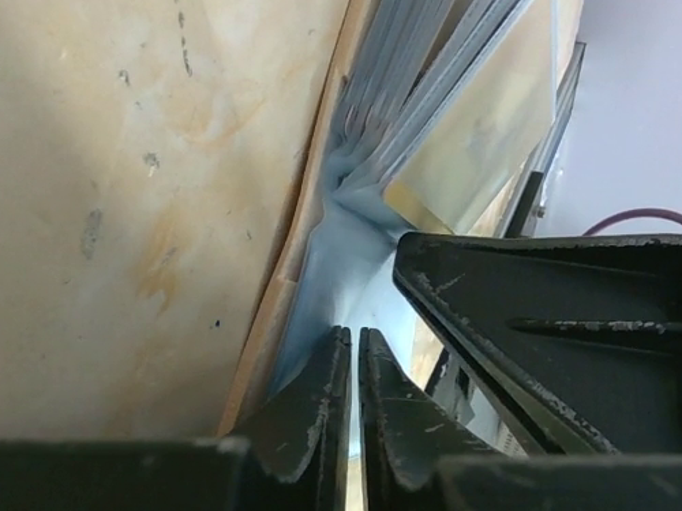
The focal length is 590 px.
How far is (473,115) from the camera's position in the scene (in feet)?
0.444

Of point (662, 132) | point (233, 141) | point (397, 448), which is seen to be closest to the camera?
point (397, 448)

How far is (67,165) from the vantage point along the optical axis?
0.067 m

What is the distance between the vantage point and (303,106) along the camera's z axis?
4.46 inches

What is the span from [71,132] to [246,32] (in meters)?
0.035

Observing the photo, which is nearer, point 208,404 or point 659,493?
point 659,493

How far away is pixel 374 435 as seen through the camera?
81mm

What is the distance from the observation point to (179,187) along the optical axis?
0.086 meters

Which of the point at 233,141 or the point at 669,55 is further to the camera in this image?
the point at 669,55

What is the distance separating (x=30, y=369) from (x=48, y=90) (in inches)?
1.27

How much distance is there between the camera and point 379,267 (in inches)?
6.34

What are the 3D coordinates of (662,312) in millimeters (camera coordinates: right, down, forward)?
(80, 14, 144)

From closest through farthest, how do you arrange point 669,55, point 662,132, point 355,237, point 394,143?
point 394,143
point 355,237
point 669,55
point 662,132

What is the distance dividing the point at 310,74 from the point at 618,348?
0.096 m

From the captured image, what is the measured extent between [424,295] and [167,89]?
8.8 centimetres

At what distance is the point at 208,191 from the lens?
0.304 ft

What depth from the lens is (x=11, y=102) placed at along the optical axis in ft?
0.194

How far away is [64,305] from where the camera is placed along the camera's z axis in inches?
2.83

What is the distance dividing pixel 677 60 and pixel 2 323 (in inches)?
26.44

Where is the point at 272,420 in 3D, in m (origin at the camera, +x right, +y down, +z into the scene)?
(-0.010, 0.024, 0.087)

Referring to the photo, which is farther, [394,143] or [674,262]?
[674,262]

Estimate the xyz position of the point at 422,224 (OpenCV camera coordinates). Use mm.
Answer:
(21, -8, 152)

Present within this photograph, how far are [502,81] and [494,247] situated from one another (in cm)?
4.1
